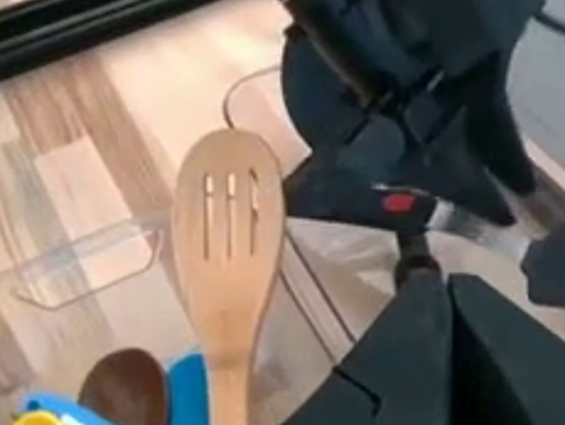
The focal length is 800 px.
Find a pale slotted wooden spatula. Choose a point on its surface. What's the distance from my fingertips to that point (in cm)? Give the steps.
Where the fingertips would meet: at (448, 305), depth ≈ 10.9 cm
Pale slotted wooden spatula: at (229, 246), depth ≈ 38.6 cm
Ahead = object depth - fingertip depth = 38.6 - 10.9 = 27.7 cm
Right of the fingertips ≈ -7.9 cm
Down from the fingertips ≈ 1.9 cm
Distance = √(ahead² + right² + down²) = √(27.7² + (-7.9)² + 1.9²) = 28.9 cm
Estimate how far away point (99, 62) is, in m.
0.66
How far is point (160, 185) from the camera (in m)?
0.56
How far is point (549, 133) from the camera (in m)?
1.80
